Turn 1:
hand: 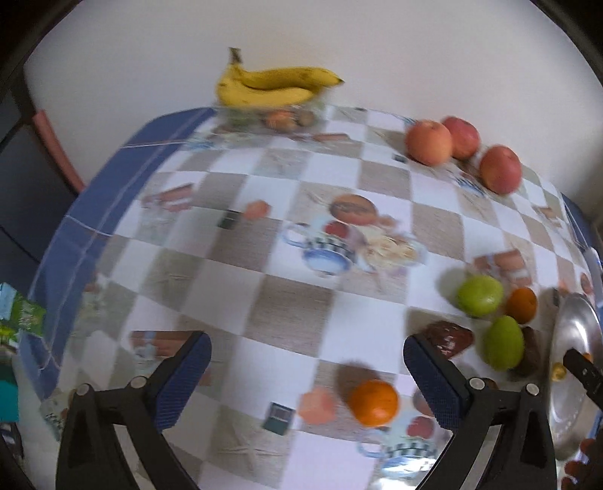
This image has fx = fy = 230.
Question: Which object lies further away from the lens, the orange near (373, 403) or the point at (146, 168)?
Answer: point at (146, 168)

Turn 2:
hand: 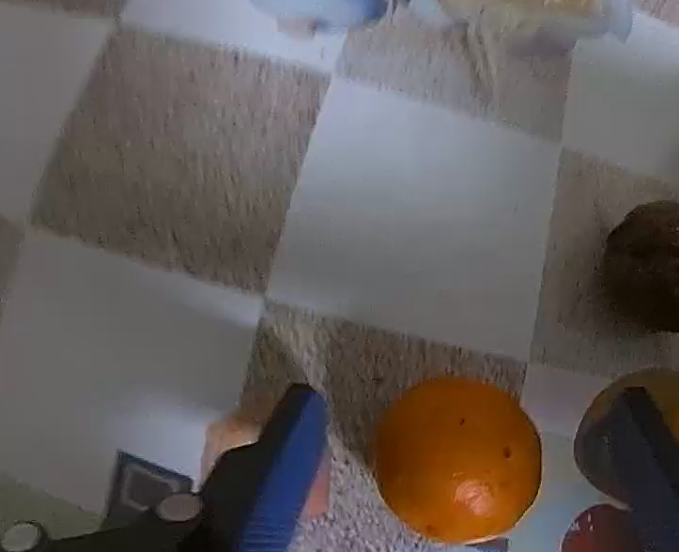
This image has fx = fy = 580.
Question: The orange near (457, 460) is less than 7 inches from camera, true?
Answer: Yes

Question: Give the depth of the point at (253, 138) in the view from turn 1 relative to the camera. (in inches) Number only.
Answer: 12.7

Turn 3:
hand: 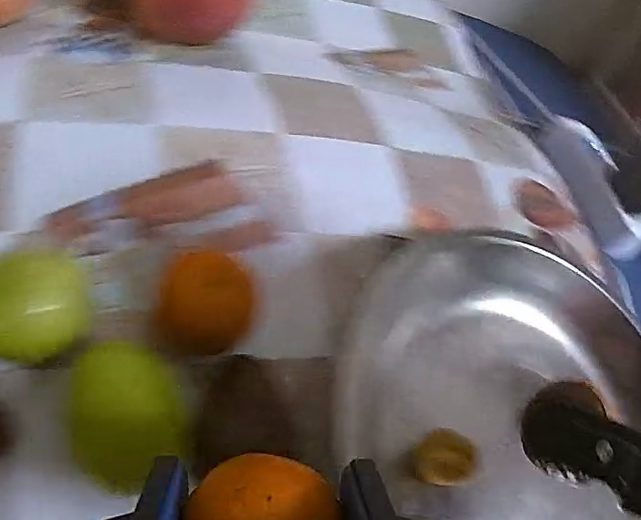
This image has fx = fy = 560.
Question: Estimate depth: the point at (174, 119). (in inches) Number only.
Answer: 10.6

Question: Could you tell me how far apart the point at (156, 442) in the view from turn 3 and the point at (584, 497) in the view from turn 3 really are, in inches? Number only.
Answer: 8.7

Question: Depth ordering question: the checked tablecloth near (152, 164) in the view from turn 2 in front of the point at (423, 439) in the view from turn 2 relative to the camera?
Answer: No

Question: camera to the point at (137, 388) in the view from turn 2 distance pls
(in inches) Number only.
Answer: 5.1

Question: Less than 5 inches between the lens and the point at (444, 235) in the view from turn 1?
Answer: No

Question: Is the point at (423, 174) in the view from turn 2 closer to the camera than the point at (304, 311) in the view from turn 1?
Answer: Yes

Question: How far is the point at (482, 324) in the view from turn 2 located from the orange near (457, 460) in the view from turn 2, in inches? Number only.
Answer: 1.7

